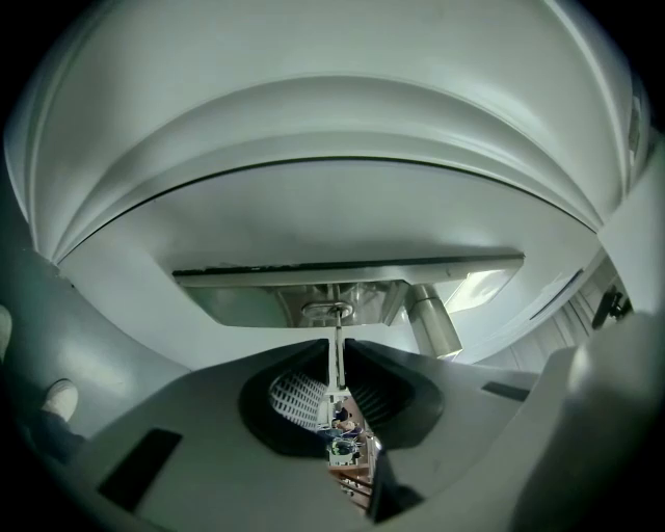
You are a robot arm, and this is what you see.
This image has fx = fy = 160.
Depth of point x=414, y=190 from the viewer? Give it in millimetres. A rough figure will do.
66
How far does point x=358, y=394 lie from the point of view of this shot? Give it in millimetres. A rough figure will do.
79
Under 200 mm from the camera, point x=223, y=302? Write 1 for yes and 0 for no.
1
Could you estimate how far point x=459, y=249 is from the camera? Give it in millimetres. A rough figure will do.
94
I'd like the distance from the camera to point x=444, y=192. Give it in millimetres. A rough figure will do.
66
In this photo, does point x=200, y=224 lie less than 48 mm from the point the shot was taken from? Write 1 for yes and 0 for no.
0
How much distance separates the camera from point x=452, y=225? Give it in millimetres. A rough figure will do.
80
